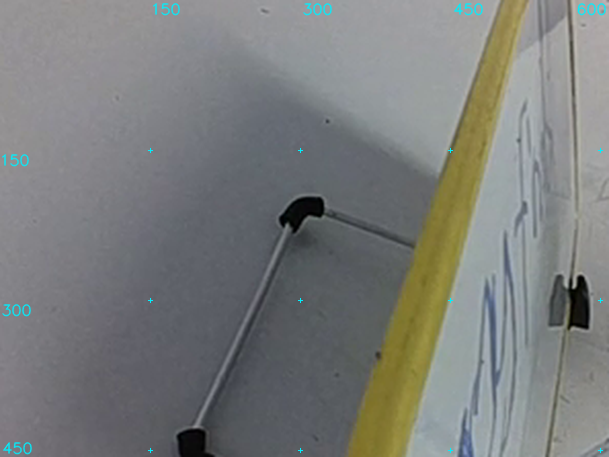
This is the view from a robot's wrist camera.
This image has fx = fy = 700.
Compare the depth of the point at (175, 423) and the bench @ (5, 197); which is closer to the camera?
point at (175, 423)
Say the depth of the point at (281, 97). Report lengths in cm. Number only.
44.4
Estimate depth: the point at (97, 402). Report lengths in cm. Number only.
27.8
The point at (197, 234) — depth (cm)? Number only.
35.1
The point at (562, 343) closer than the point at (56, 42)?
Yes.
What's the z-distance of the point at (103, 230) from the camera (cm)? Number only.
33.8
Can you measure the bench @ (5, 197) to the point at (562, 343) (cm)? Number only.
30.5
